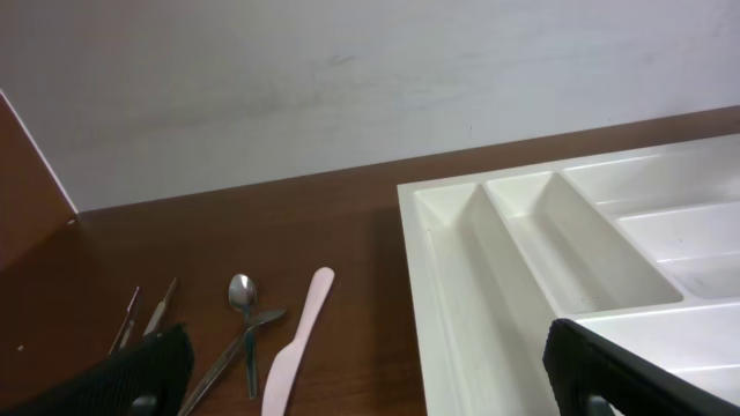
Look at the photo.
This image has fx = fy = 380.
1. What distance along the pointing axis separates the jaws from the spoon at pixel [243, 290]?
8.8 inches
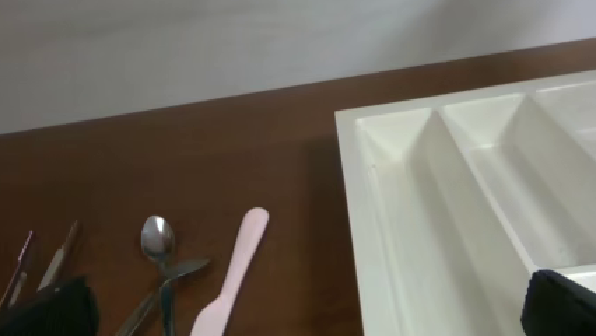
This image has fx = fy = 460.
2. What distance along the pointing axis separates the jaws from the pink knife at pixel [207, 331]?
5.6 inches
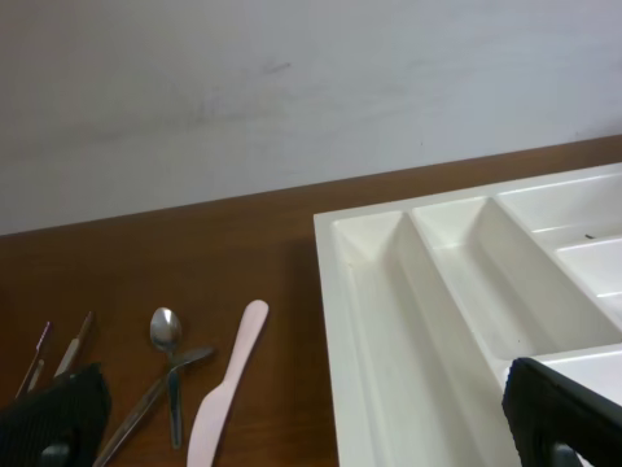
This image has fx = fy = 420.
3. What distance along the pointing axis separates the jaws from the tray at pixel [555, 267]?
7.8 inches
